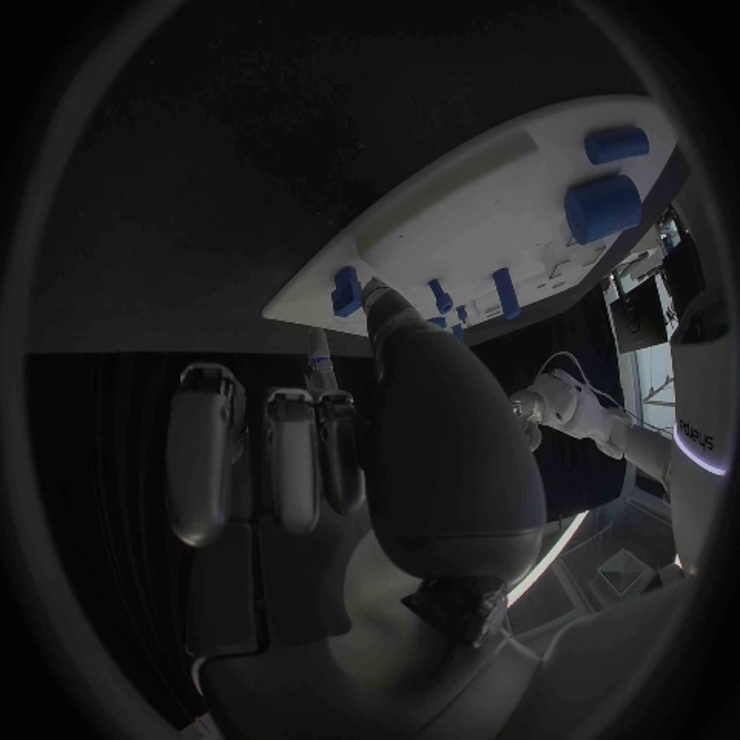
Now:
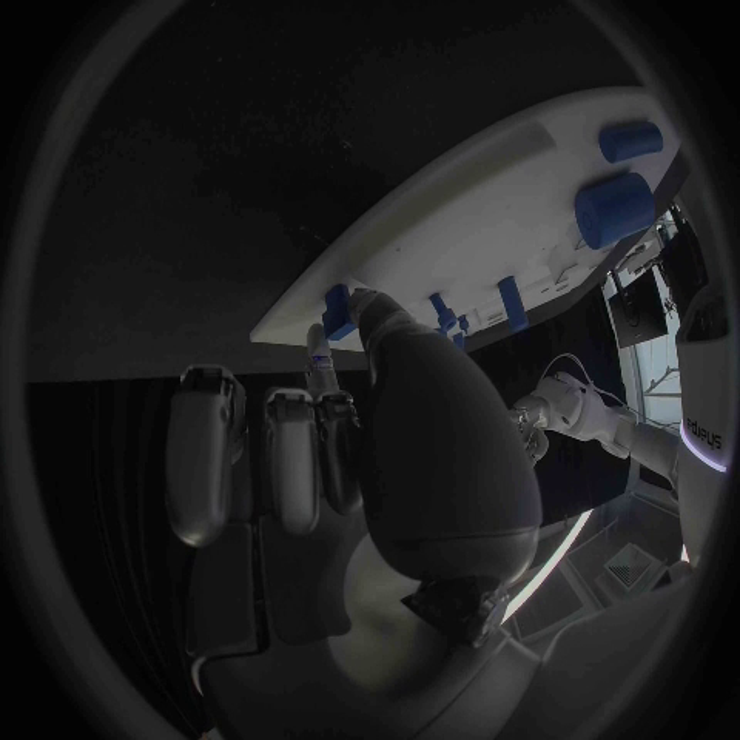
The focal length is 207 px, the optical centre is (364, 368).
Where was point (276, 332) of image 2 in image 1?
[288, 310]
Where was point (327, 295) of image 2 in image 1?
[337, 275]
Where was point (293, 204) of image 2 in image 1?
[312, 192]
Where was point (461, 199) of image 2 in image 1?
[456, 195]
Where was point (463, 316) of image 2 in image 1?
[461, 307]
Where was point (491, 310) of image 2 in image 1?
[488, 303]
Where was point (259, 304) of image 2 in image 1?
[273, 282]
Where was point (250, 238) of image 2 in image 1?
[272, 219]
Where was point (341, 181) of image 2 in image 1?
[354, 175]
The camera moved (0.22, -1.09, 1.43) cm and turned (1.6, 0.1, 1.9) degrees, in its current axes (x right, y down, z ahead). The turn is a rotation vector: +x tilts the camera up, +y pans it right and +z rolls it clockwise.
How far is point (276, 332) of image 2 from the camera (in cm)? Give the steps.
Match in image 1: (288, 310)
Lens distortion: too large to triangulate
Depth ≈ 16.9 cm
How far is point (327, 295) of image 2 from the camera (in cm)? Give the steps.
Match in image 1: (337, 275)
Lens distortion: too large to triangulate
Depth ≈ 13.8 cm
